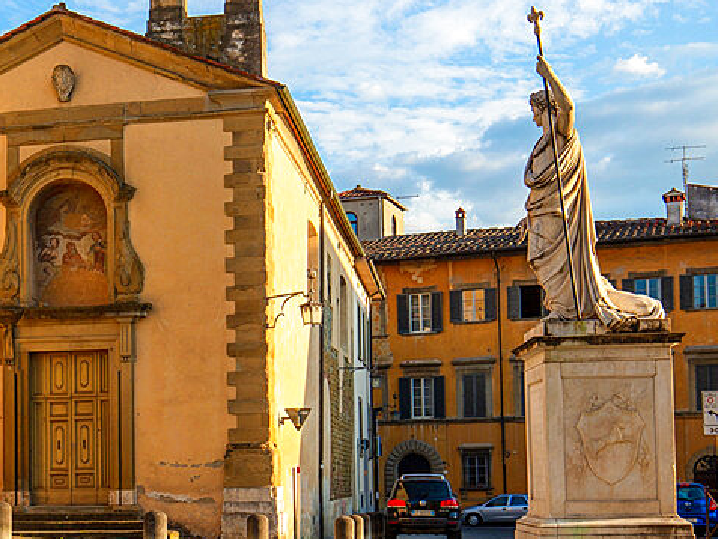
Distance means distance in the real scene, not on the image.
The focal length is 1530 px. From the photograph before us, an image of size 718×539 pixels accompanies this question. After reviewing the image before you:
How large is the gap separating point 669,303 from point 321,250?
2294cm

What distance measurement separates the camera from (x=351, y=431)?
40.2m

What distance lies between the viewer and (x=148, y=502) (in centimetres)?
2415

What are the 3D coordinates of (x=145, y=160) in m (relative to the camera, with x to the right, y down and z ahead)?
(-3.50, -1.79, 24.86)

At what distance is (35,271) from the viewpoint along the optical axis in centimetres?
2498

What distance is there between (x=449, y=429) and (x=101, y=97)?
108 feet

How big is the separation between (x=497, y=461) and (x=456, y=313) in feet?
18.1

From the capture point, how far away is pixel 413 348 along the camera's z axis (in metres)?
57.0

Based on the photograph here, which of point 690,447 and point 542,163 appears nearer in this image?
point 542,163

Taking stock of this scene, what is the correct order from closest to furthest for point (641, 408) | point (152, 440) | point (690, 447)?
1. point (641, 408)
2. point (152, 440)
3. point (690, 447)

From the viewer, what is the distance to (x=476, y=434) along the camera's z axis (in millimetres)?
55527

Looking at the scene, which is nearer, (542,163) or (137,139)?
(542,163)

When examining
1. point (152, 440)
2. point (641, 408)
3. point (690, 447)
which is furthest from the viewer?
point (690, 447)

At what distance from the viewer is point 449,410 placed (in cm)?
5607

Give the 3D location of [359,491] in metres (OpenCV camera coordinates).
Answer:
(-0.02, 6.07, 42.27)

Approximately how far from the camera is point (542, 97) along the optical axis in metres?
15.1

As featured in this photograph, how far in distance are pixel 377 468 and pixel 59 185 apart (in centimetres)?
2887

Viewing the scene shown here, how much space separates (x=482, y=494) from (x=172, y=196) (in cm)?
3276

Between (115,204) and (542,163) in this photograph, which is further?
(115,204)

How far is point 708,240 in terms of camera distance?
176 feet

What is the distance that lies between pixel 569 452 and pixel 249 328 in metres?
10.9

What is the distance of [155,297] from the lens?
24.5 meters

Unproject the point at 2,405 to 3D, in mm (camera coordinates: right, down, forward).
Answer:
(-5774, 2217, 24481)
